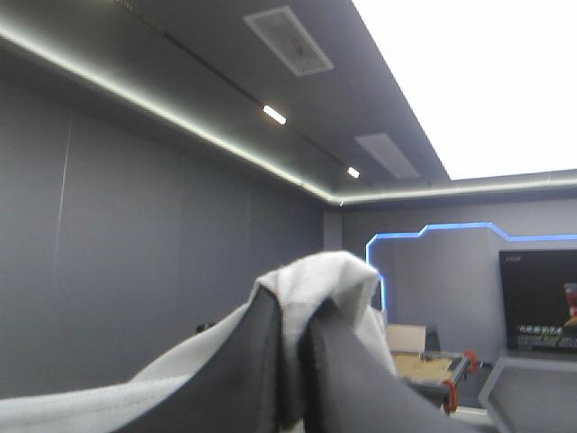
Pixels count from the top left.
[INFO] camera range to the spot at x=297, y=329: 10 cm.
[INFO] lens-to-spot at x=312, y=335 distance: 9 cm.
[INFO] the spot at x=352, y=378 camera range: 7 cm.
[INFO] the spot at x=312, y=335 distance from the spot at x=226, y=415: 3 cm.
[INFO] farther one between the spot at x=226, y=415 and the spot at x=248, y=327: The spot at x=248, y=327.
